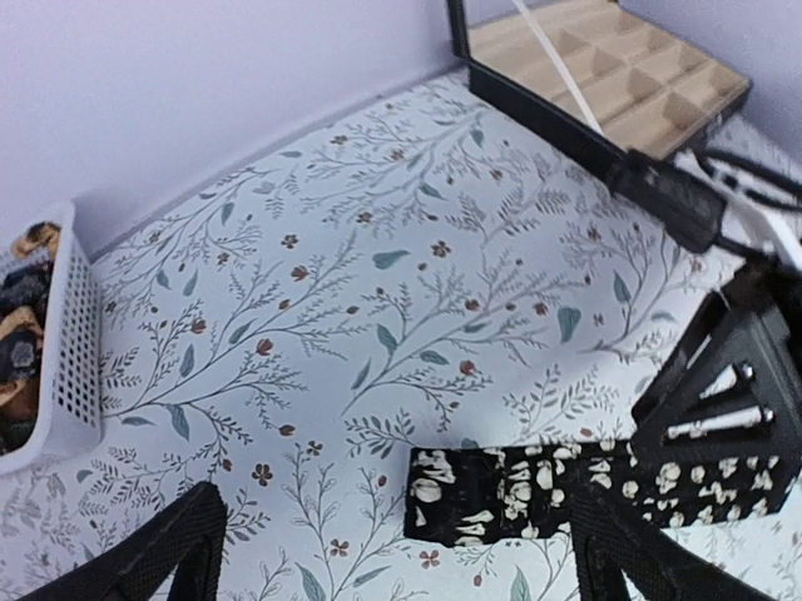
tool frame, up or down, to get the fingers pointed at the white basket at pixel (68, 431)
down
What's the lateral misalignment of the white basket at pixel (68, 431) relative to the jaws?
260 millimeters to the left
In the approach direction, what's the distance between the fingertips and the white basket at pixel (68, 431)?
122 millimeters
